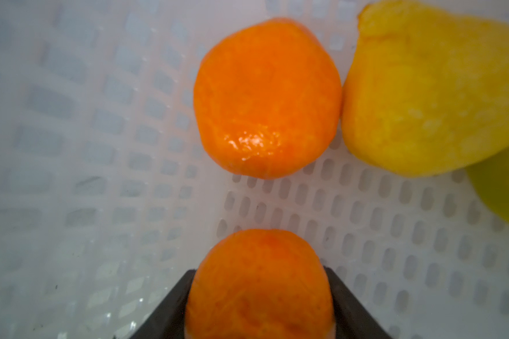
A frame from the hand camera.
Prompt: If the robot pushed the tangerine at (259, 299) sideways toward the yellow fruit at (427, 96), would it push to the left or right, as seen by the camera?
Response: right

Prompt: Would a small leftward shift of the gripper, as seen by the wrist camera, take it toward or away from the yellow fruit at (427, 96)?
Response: away from

